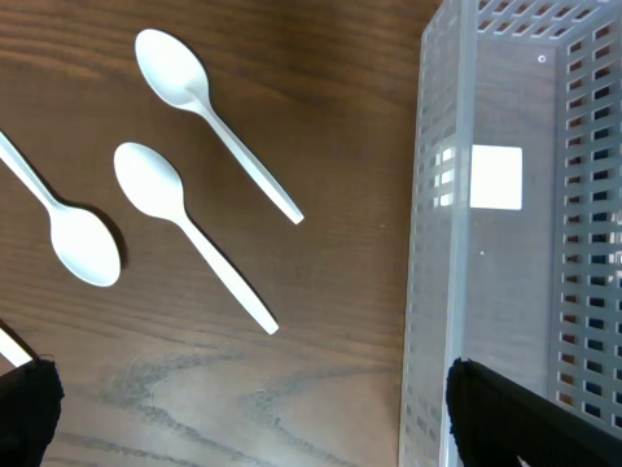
How far in the gripper's pointing direction does the white basket at 535,280 lie beyond the fingertips (centimetres)? No need to be exact. Number only. 18
Does aligning the hand with the white basket at 535,280 involve moving right? Return a boolean. True
If the gripper were to line up with the white spoon at 147,174, would it shift left or right? left
Say the depth of the white spoon at 147,174. [centimetres] No need to be exact. Number only. 29
